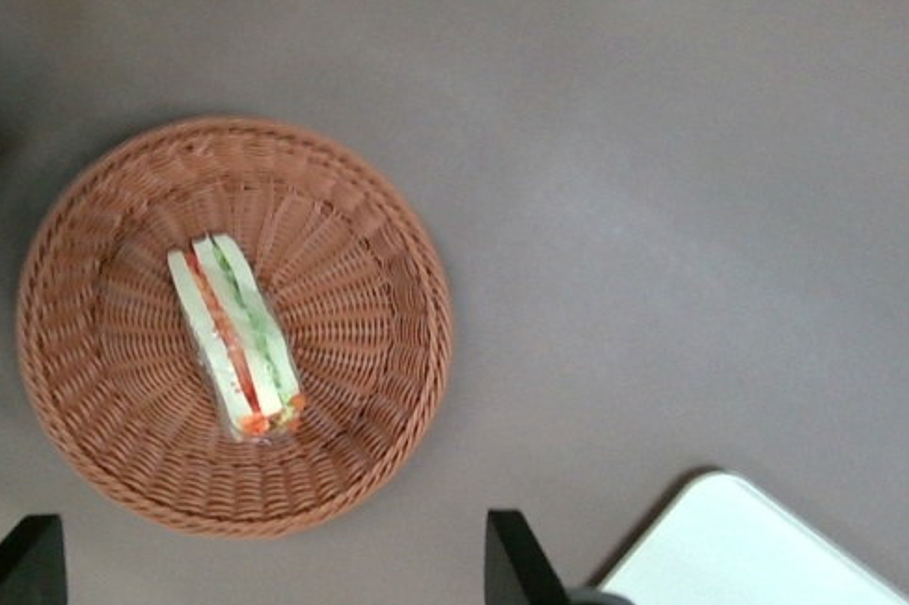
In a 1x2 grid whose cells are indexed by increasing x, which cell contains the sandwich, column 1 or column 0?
column 0

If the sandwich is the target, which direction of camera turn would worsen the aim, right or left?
right

